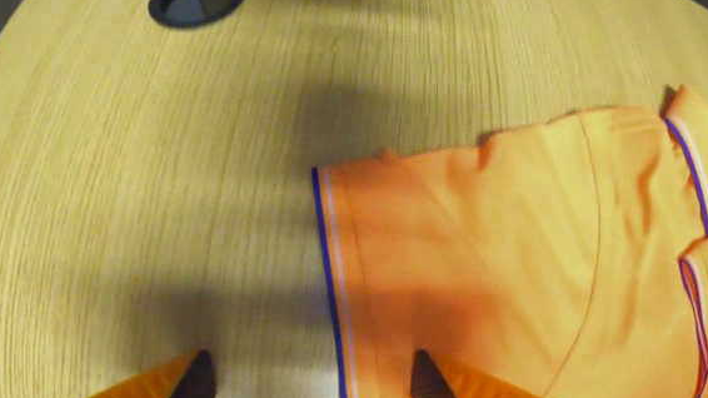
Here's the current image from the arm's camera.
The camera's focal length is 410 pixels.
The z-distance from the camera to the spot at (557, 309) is 17 centimeters.
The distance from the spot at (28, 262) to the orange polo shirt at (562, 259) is 26 centimeters.
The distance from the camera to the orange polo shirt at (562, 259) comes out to 17 centimeters.
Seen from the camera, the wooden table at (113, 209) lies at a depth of 16 centimeters.
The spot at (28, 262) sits 15 centimeters from the camera.
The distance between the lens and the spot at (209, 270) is 16 centimeters.
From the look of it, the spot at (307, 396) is 15 centimeters from the camera.
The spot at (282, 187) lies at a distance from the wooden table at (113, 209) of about 8 centimeters.
